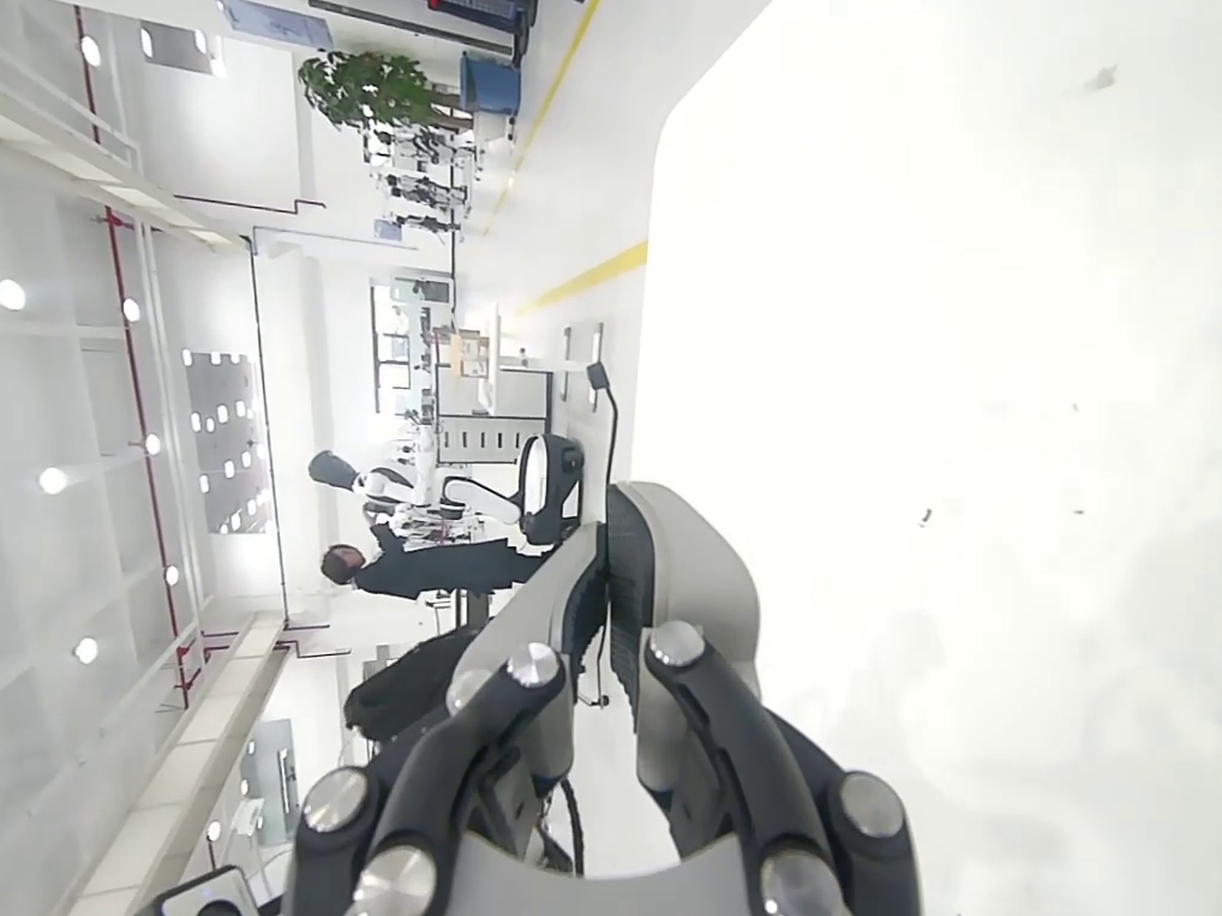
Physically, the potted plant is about 1.0 m in length.
